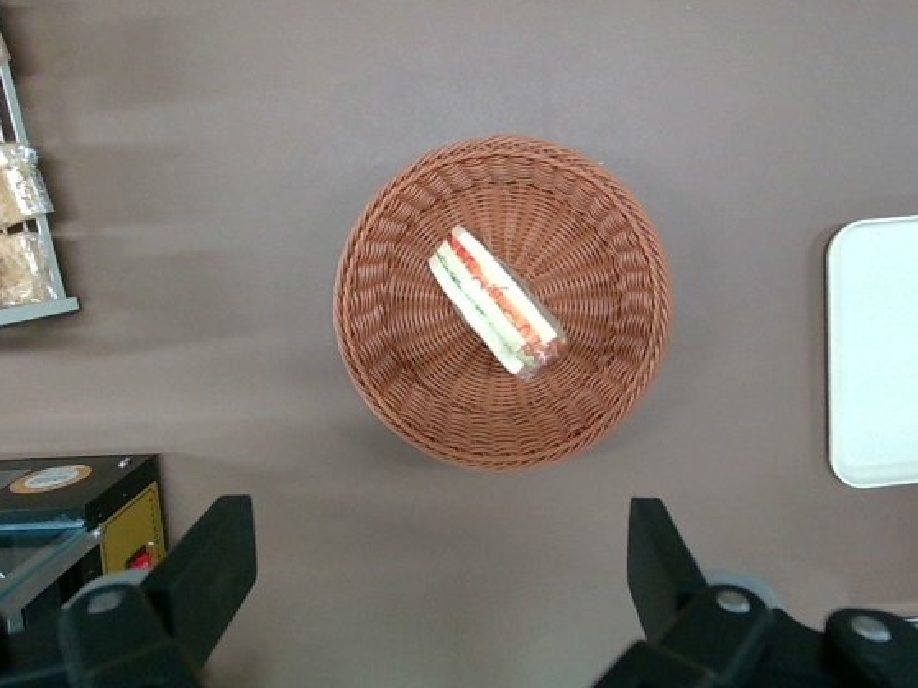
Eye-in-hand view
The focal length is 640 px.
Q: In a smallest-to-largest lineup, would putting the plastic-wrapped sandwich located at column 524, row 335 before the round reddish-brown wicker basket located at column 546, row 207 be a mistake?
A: No.
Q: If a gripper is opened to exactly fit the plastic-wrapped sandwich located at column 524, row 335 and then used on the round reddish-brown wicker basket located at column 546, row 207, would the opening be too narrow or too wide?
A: Too narrow.
